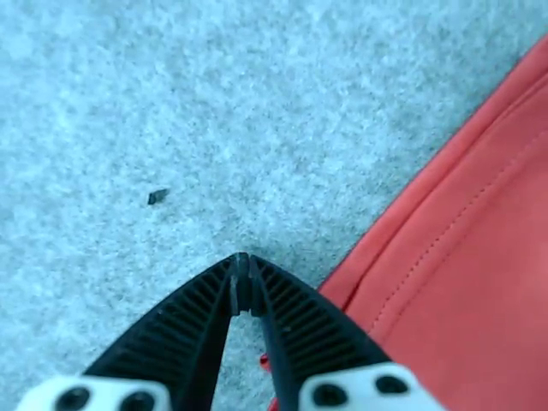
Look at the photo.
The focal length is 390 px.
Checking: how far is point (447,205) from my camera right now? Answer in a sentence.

From where the picture was taken, point (447,205) is about 11 cm away.

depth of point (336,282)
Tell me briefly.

Point (336,282) appears at a camera distance of 12 cm.

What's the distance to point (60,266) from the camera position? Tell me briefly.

The z-distance from the camera to point (60,266) is 13 cm.

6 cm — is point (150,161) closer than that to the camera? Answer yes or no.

no

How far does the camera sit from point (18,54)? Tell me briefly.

The picture puts point (18,54) at a depth of 11 cm.

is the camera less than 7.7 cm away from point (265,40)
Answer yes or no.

no

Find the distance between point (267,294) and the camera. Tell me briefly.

The camera's distance to point (267,294) comes out to 10 cm.

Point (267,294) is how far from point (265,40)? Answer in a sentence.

The segment joining point (265,40) and point (267,294) has a length of 7 cm.

